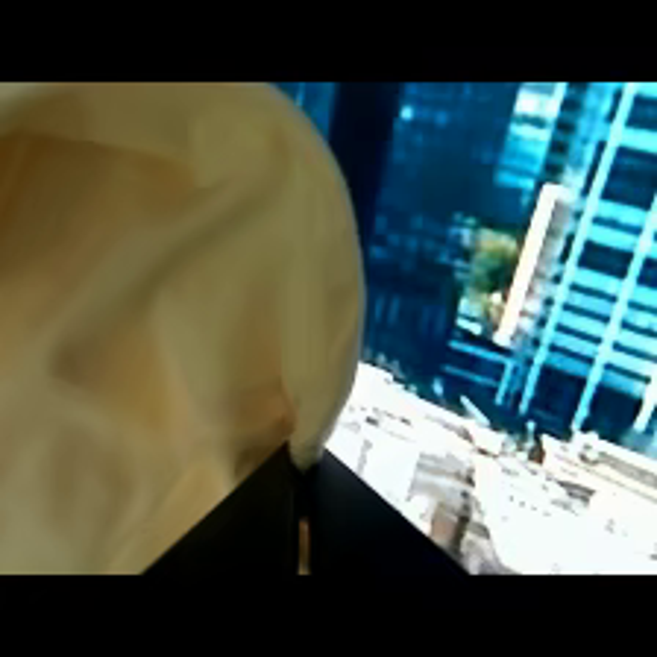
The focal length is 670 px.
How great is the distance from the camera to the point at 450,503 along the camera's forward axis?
0.576 feet

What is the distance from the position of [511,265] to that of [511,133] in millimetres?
27

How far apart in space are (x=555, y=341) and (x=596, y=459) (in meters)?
0.030

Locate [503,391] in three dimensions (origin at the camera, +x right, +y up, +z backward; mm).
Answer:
(51, -6, -158)

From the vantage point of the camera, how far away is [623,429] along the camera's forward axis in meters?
0.149

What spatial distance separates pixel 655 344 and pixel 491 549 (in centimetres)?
6.7

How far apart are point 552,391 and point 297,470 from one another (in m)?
0.061

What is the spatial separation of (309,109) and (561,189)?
5.7cm

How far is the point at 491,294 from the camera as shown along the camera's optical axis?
15.0 centimetres

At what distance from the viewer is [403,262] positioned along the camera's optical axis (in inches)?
6.16

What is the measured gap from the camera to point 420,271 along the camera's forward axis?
155mm

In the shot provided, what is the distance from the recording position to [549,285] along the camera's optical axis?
144mm

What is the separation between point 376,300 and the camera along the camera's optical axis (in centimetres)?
16.3

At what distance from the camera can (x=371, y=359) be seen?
17.0 cm

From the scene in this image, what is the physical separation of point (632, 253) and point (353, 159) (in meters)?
0.061

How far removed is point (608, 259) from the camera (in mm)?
137

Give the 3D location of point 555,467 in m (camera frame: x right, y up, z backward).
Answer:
(0.064, -0.024, -0.159)

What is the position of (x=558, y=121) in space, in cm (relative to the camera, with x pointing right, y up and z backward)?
(5.3, 4.7, -13.1)
